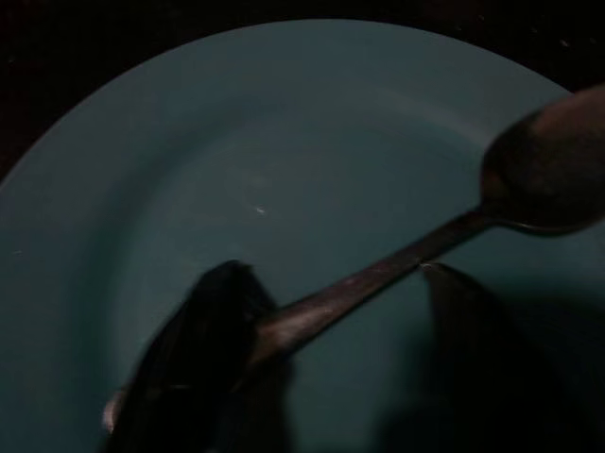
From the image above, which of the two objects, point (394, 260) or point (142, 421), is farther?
point (394, 260)

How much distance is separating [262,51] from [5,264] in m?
0.104

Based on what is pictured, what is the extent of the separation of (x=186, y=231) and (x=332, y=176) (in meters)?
0.050

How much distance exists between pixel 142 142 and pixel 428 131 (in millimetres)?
96

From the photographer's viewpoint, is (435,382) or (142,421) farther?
(435,382)

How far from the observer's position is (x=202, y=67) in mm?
132

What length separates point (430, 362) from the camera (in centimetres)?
9.7

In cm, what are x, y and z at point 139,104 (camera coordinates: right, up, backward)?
(-5.3, 3.8, -12.4)

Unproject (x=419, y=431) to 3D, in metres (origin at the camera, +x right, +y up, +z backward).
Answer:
(0.028, -0.051, -0.091)

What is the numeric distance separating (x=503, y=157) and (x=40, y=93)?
186 millimetres

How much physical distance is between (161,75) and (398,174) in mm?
86

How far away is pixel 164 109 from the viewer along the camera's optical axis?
12.6 centimetres

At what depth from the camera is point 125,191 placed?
116mm

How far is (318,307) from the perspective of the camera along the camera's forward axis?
98 millimetres

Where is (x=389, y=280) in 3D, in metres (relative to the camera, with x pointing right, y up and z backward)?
(0.024, -0.016, -0.102)

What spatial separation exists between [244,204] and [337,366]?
5.6 centimetres

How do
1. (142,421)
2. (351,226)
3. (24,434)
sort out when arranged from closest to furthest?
(142,421), (24,434), (351,226)

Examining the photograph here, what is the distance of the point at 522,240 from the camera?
11.1 centimetres

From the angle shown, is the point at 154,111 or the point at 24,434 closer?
the point at 24,434

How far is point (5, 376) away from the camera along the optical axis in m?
0.087

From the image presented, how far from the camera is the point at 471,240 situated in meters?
0.113

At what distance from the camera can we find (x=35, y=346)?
0.299 ft

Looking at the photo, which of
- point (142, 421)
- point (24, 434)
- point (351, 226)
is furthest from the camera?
point (351, 226)
